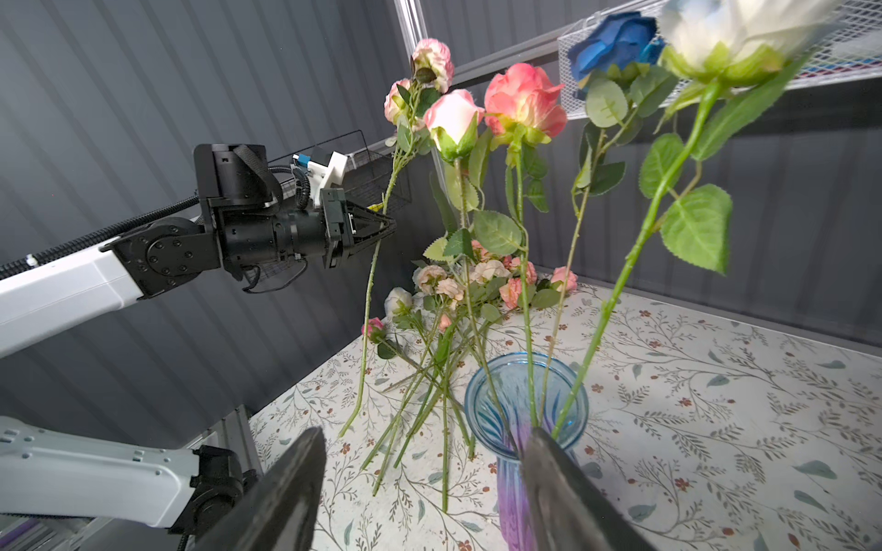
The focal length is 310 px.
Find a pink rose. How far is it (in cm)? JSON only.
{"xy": [522, 94], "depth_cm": 28.8}
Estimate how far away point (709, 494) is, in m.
0.345
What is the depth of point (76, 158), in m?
0.484
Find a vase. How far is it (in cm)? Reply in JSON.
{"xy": [506, 366], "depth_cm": 29.9}
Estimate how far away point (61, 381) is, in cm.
52.4
